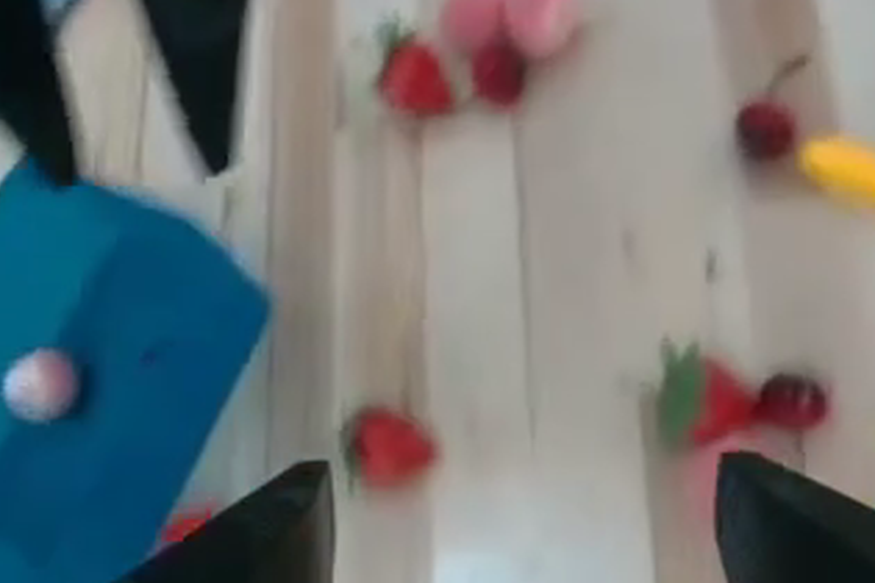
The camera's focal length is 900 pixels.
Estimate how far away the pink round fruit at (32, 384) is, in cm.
40.8
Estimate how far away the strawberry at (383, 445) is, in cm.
37.4
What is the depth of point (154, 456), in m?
0.40
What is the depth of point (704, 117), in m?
0.38
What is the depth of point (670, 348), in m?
0.36
